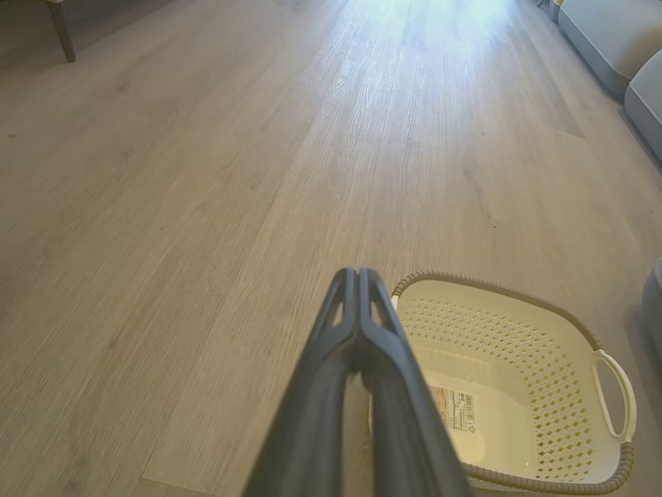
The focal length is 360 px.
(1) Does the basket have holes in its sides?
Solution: Yes, many small holes.
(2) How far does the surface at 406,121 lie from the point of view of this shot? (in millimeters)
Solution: Around 1035 millimeters
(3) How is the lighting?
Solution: Soft overall, with bright glare on the far floor.
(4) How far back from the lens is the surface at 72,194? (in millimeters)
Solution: Around 670 millimeters
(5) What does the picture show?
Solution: A gripper points out over a wood-look floor, with a cream plastic basket beside it and grey upholstered furniture at the right edge.
